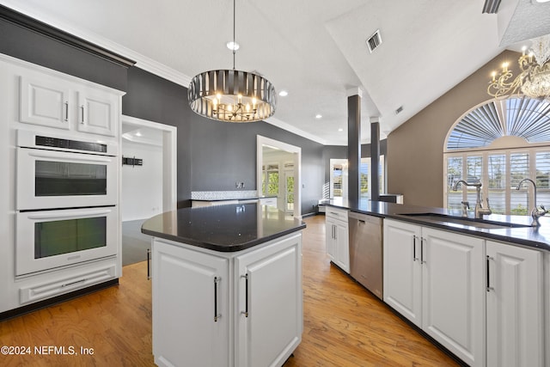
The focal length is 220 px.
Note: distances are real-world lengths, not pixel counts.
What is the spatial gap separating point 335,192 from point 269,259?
8.40m

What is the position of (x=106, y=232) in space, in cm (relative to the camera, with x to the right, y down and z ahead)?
(-188, 55, 244)

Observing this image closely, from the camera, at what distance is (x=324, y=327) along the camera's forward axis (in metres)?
1.78

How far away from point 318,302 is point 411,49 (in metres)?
3.11

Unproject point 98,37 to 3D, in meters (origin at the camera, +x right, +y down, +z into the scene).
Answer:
(-2.07, -1.71, 2.56)

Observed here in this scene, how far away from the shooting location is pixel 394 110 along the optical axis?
4496mm

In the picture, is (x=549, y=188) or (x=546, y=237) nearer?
(x=546, y=237)

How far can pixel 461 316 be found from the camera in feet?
4.44

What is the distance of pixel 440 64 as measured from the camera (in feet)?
11.8

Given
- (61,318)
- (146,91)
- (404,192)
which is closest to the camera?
(61,318)

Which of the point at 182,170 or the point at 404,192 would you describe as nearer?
the point at 182,170

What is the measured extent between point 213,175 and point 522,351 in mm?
4160

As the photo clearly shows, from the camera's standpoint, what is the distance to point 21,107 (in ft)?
6.31

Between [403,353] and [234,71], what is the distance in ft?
7.92

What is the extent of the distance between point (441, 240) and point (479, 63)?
514 cm

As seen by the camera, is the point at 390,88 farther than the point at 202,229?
Yes

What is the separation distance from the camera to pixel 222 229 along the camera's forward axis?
50.9 inches

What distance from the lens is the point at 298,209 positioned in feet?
24.4

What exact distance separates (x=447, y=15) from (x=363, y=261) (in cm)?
283

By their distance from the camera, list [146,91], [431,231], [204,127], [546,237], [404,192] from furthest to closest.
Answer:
[404,192] > [204,127] > [146,91] > [431,231] > [546,237]

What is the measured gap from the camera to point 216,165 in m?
4.39

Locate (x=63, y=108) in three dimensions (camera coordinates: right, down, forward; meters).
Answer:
(-2.08, -0.74, 2.15)

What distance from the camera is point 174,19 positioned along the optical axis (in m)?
2.31
